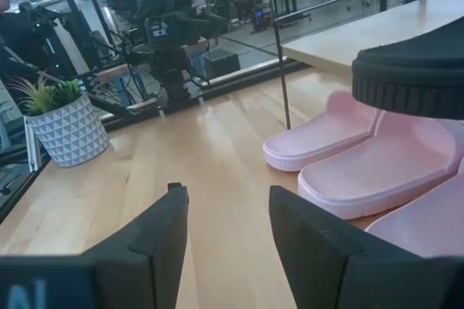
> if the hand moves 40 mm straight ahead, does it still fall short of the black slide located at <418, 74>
no
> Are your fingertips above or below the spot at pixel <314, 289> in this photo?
above
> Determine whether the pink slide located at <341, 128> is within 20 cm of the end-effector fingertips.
no
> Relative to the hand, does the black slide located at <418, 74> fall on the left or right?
right
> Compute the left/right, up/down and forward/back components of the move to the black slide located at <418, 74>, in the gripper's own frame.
75 mm right, then 47 mm up, then 20 mm forward
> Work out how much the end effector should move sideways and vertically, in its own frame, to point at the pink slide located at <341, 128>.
180 mm right, then 49 mm down
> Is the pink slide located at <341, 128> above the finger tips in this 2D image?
yes
